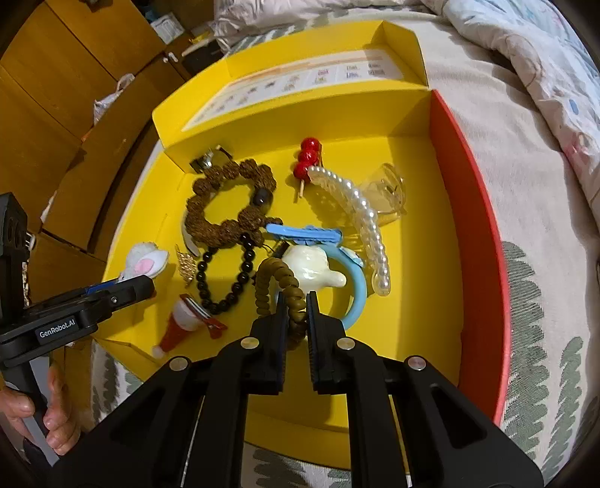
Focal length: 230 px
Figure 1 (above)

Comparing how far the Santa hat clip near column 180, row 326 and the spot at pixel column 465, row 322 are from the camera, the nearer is the spot at pixel column 465, row 322.
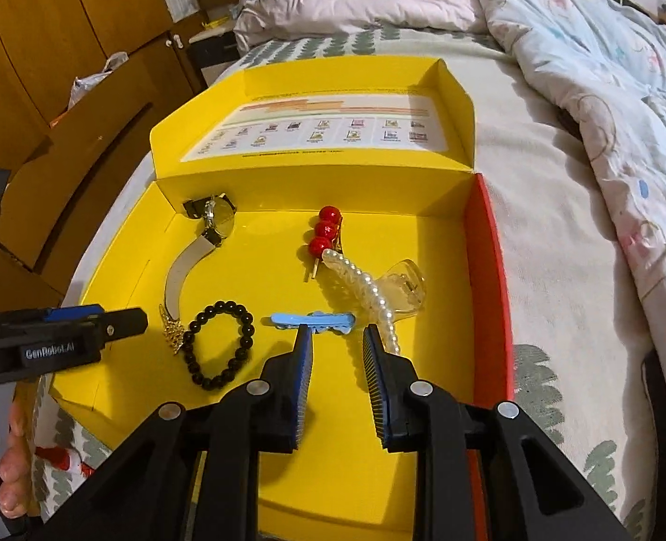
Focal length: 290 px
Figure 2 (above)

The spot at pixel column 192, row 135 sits 12.3 inches from the camera.
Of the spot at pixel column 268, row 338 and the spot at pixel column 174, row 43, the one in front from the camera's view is the spot at pixel column 268, row 338.
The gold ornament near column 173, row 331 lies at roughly 8.6 inches from the camera.
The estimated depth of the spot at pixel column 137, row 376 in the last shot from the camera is 8.0 inches.
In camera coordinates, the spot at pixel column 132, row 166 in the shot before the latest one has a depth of 32.2 inches.
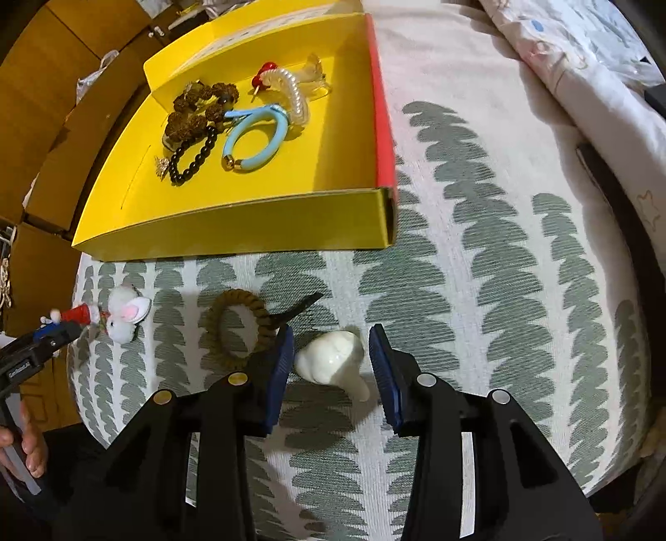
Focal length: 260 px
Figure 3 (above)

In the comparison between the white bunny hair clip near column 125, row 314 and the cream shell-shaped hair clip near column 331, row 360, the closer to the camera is the cream shell-shaped hair clip.
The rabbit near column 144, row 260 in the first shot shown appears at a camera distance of 6.4 inches.
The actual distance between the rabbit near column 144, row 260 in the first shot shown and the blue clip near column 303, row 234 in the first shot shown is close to 5.2 inches.
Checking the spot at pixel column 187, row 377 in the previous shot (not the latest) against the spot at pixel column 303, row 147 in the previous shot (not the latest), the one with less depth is the spot at pixel column 187, row 377 in the previous shot (not the latest).
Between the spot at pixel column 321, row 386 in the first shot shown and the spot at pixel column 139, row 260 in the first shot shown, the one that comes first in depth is the spot at pixel column 321, row 386 in the first shot shown.
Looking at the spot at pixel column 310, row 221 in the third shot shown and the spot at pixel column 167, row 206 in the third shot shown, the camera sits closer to the spot at pixel column 310, row 221 in the third shot shown.
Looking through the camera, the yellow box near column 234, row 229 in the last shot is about 5.3 inches away.
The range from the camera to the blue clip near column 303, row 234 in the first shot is 6.6 inches.
